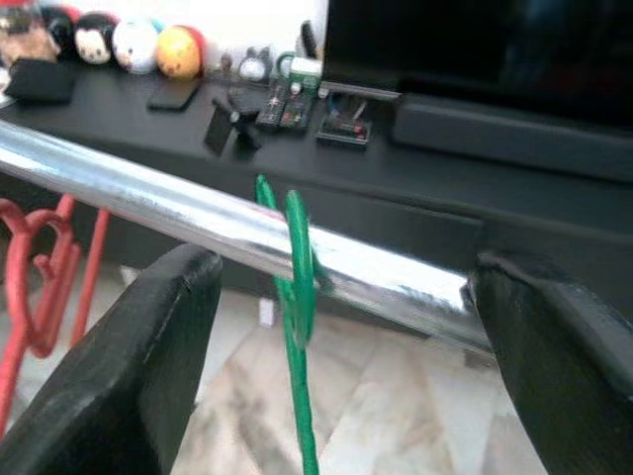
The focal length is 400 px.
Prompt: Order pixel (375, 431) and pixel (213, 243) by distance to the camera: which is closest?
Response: pixel (213, 243)

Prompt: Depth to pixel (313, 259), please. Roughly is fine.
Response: 103 mm

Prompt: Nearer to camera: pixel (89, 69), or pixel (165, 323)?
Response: pixel (165, 323)

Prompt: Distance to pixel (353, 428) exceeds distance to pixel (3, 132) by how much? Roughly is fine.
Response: 781 mm

